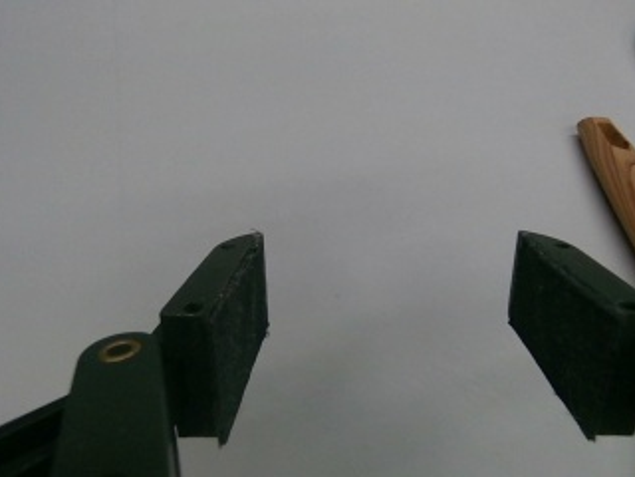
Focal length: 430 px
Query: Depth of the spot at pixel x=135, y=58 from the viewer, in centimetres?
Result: 23.8
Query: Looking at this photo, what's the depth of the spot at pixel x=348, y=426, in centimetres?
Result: 12.7
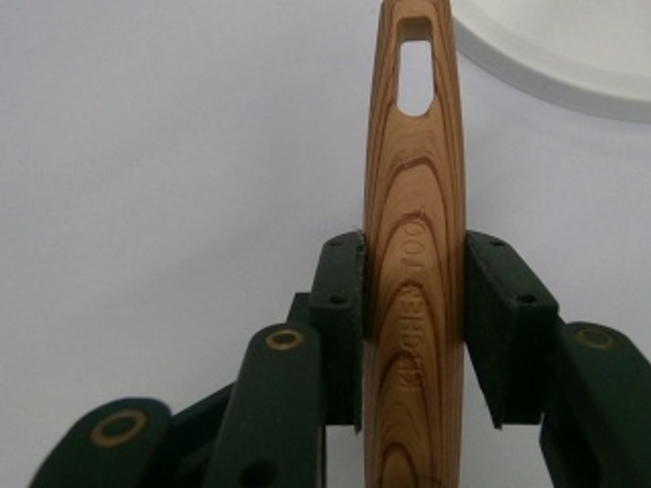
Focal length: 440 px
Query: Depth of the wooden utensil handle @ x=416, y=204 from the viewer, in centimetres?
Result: 9.3
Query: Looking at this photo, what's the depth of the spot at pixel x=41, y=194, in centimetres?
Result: 17.2
